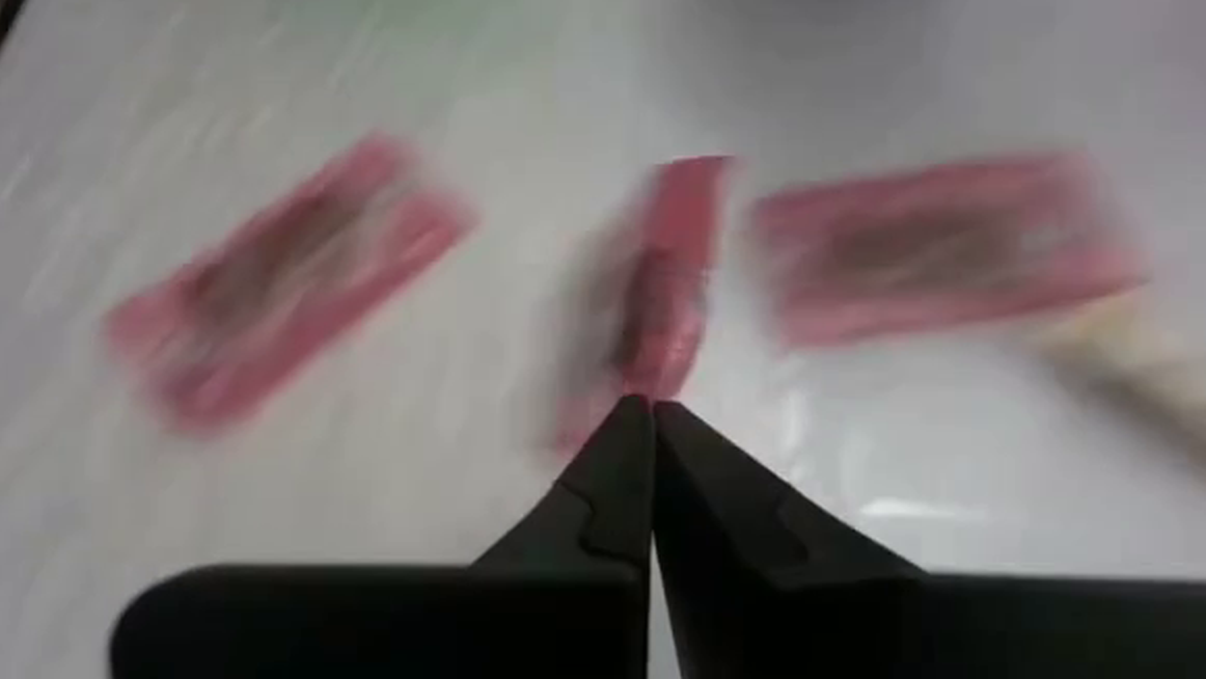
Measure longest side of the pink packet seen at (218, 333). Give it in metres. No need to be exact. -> 0.12 metres.
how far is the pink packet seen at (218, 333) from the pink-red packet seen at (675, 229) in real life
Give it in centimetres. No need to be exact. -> 16 centimetres.
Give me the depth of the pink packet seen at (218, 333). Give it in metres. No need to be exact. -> 0.22 metres.
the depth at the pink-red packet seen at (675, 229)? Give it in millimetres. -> 232 millimetres.
